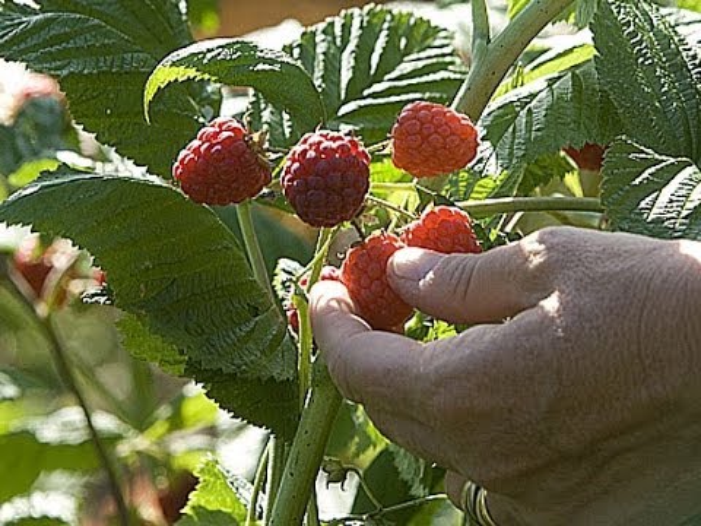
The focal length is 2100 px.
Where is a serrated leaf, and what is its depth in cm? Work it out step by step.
Pixel: (243, 73)
Endpoints: (164, 59), (319, 94)
Size in pixels = sqrt((319 - 164)**2 + (94 - 59)**2) = 159 px
Physical size ~ 3.7 cm
Distance = focal length * physical size / size in pixels = 2100 * 3.7 / 159 = 48.9 cm
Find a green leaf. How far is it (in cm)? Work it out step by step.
Pixel: (368, 72)
Endpoints: (251, 110), (451, 44)
Size in pixels = sqrt((451 - 251)**2 + (110 - 44)**2) = 211 px
Physical size ~ 6.2 cm
Distance = focal length * physical size / size in pixels = 2100 * 6.2 / 211 = 61.7 cm
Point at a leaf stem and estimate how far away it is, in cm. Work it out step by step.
Pixel: (530, 205)
Endpoints: (457, 205), (602, 205)
Size in pixels = 602 - 457 = 145 px
Physical size ~ 3.6 cm
Distance = focal length * physical size / size in pixels = 2100 * 3.6 / 145 = 52.1 cm
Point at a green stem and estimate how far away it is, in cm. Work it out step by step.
Pixel: (305, 313)
Endpoints: (300, 406), (322, 228)
Size in pixels = sqrt((322 - 300)**2 + (406 - 228)**2) = 179 px
Physical size ~ 4.2 cm
Distance = focal length * physical size / size in pixels = 2100 * 4.2 / 179 = 49.3 cm
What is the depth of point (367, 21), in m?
0.631
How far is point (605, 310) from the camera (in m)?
0.437
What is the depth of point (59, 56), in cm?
54.1
